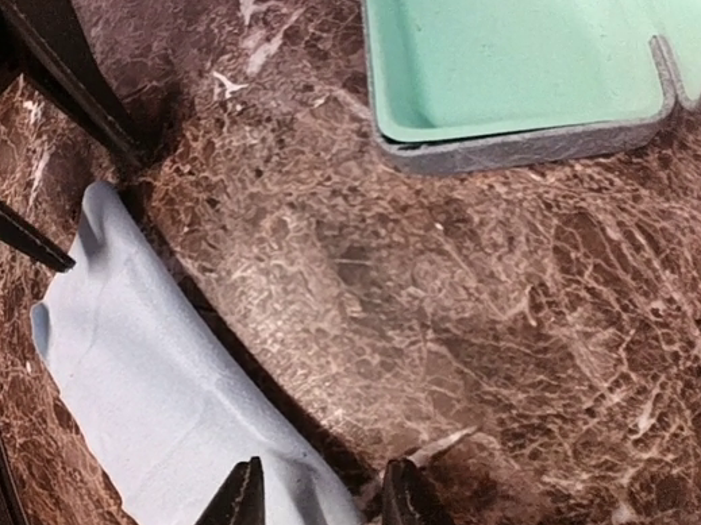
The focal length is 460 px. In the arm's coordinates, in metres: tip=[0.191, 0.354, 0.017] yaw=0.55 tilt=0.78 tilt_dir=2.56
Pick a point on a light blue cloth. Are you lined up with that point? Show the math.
Light blue cloth: at (160, 381)
Where the gripper would land if it went straight down: (331, 476)
Offset right in the image ≈ -0.055 m
Offset up in the image ≈ 0.020 m
Image right, in the arm's axes = (cos(yaw), sin(yaw)) = (cos(0.55), sin(0.55)) = (0.853, 0.523)
Image up, in the arm's axes = (-sin(yaw), cos(yaw)) = (-0.523, 0.853)
Move = offset right * image right + offset up * image up = -0.055 * (0.853, 0.523) + 0.020 * (-0.523, 0.853) = (-0.057, -0.012) m
New position = tip + move = (0.191, 0.354) + (-0.057, -0.012) = (0.134, 0.342) m
Length of the move = sqrt((-0.057)^2 + (-0.012)^2) = 0.058 m
Lined up (within 0.02 m)? 0.058 >= 0.02, so no
